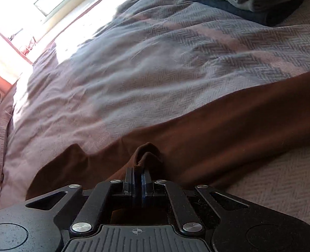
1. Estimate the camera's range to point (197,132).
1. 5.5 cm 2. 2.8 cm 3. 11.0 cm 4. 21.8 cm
4
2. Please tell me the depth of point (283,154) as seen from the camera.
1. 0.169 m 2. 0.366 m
1
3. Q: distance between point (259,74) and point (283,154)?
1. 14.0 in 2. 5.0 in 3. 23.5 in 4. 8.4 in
2
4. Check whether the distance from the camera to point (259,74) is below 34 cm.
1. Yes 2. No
1
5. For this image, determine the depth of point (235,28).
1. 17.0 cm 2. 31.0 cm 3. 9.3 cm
2
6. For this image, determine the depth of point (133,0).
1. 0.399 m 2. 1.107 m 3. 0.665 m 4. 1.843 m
3
